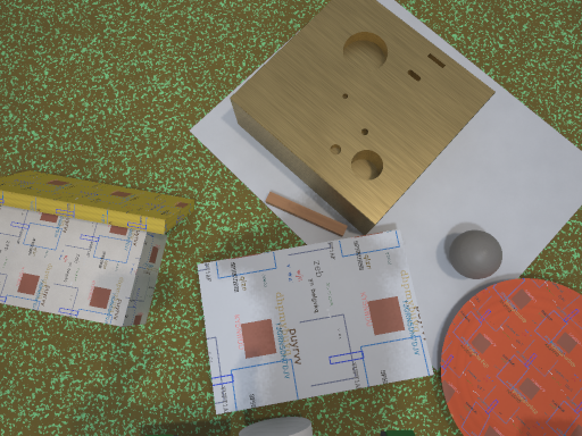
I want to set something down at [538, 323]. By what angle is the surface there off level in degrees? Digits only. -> 0
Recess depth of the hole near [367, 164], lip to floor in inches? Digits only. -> 0.9
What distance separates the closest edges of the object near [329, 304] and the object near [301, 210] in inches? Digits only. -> 0.2
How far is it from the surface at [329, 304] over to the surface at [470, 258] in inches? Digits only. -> 4.8
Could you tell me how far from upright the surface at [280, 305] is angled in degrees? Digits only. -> 90
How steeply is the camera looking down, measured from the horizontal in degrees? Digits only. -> 78
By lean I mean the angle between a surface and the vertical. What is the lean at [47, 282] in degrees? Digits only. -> 90
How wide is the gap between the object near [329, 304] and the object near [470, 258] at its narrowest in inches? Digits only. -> 1.5
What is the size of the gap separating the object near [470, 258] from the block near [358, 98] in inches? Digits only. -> 2.3
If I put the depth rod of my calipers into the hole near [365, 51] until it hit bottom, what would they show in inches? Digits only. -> 0.5
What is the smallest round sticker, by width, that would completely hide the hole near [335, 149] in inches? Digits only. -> 0.4
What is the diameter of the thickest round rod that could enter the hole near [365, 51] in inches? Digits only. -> 1.6
